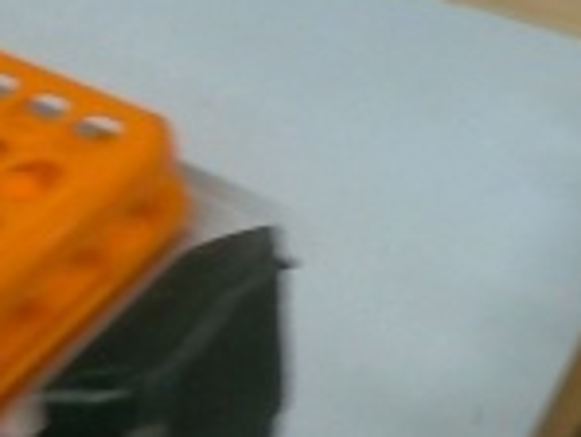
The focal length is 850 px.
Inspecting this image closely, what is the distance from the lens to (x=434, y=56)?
1.149 feet

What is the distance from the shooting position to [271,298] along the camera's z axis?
8.7 centimetres

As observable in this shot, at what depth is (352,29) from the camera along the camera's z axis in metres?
0.37

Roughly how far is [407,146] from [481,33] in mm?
77

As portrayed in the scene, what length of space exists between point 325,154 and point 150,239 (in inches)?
2.94

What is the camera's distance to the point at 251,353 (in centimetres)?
8.3

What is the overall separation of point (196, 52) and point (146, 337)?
1.035 ft

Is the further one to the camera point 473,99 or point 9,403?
point 473,99

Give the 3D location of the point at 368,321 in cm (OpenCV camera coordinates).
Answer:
(2.4, 3.2, 26.2)

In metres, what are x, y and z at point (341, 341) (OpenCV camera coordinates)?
(0.016, 0.037, 0.258)

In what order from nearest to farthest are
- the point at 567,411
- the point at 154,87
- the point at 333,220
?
the point at 567,411
the point at 333,220
the point at 154,87

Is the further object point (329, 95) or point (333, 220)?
point (329, 95)

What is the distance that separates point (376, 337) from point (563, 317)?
0.06m

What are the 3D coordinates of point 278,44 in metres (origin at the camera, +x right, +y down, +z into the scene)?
(-0.003, -0.074, 0.373)

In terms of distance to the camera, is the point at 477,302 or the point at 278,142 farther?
the point at 278,142

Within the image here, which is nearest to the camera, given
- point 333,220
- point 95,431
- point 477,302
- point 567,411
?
point 95,431

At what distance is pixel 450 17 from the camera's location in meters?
0.37

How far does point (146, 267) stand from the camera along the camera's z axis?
0.29 metres

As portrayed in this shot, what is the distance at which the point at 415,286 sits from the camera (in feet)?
0.88

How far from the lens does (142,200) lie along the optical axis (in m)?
0.28

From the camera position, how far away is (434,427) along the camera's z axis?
23.1cm

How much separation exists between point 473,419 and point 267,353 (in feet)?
0.52
